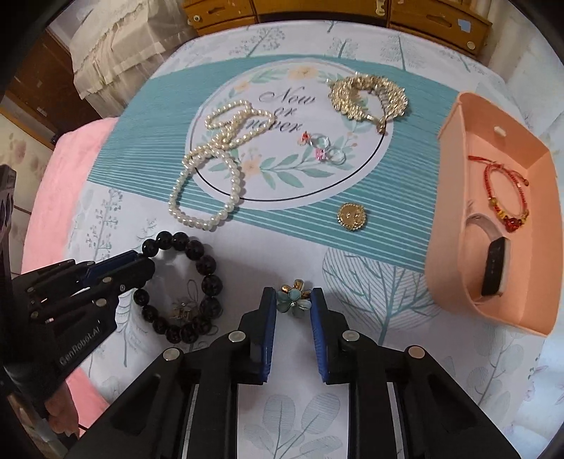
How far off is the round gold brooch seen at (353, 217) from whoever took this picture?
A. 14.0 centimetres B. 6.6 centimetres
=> A.
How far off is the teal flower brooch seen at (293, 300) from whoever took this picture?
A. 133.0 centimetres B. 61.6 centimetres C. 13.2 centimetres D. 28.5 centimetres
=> C.
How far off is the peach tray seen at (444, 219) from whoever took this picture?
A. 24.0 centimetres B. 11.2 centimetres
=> B.
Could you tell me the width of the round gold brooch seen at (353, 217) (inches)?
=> 0.8 inches
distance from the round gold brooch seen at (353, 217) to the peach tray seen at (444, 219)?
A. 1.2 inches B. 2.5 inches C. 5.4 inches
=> B.
